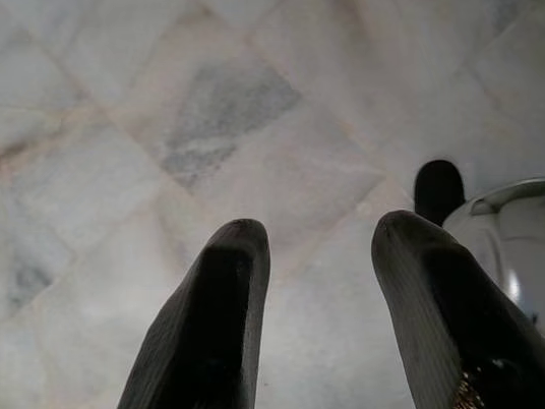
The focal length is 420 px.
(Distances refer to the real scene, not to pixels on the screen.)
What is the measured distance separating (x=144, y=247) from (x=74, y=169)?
0.197m

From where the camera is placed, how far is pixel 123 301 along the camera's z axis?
0.744 meters

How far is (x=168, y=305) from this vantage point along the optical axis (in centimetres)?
7.0

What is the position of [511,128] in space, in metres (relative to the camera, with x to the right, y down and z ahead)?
(0.351, -0.111, 0.586)

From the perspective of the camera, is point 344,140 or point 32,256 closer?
point 344,140

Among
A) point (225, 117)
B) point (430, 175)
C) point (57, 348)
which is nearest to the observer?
point (430, 175)

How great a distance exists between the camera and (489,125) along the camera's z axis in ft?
1.946

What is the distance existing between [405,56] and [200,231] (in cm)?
43.1

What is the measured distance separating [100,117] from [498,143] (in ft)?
2.173

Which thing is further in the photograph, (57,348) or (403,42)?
(57,348)

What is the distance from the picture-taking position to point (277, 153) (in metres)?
0.672

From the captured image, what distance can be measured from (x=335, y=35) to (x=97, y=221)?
0.520m

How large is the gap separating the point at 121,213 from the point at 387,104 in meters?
0.488

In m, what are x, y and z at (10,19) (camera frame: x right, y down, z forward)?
(-0.514, -0.364, 0.832)

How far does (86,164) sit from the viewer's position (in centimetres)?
75.6

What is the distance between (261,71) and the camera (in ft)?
2.210

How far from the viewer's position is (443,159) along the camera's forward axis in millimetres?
609

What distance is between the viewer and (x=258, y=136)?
0.678 meters

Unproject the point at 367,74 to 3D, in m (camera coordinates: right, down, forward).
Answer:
(0.148, -0.202, 0.634)

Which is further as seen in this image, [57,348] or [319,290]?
[57,348]

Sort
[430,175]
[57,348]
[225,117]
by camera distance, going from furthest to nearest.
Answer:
1. [57,348]
2. [225,117]
3. [430,175]

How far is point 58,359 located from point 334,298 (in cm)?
52.9

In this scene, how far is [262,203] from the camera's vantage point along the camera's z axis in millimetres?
679
